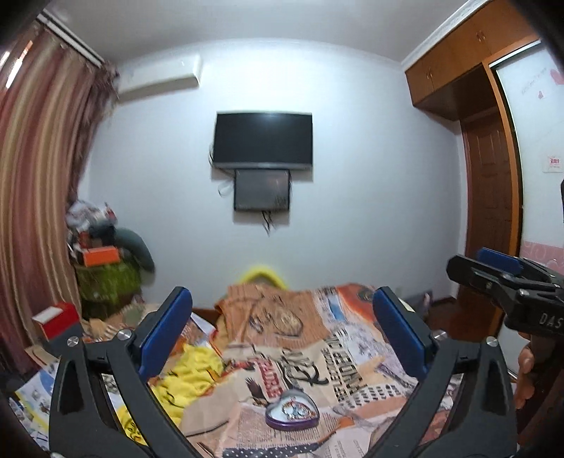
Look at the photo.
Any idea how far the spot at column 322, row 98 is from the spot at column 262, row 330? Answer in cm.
171.0 cm

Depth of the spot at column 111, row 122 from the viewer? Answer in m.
1.411 m

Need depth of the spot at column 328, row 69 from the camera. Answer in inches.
60.1 in

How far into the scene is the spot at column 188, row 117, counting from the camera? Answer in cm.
148.3 cm

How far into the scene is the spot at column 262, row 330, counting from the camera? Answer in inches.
26.7 in

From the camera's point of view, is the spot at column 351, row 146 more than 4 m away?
no

